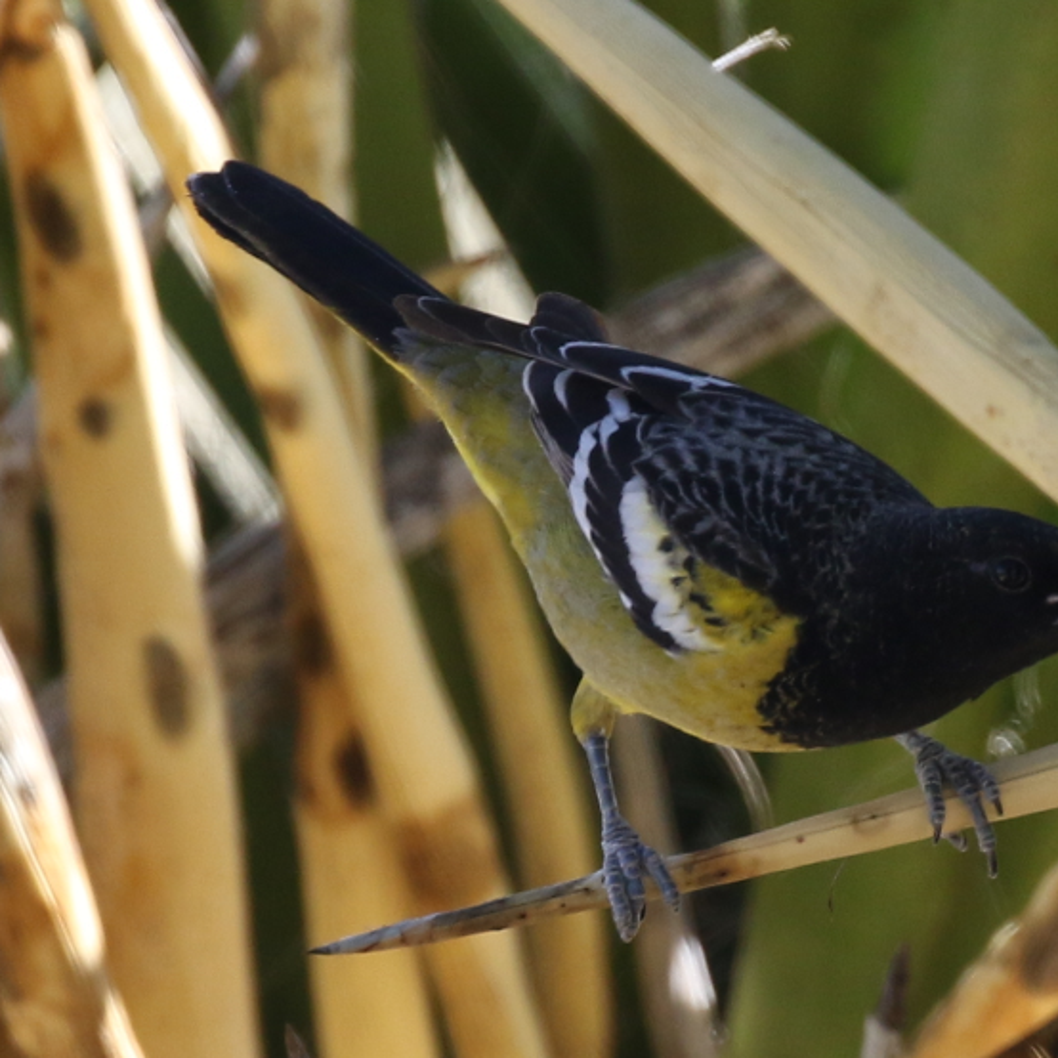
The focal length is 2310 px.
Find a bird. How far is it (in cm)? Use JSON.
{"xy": [707, 535], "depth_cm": 43.4}
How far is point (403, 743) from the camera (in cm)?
44.0
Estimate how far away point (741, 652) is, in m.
0.419
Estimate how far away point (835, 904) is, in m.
0.468
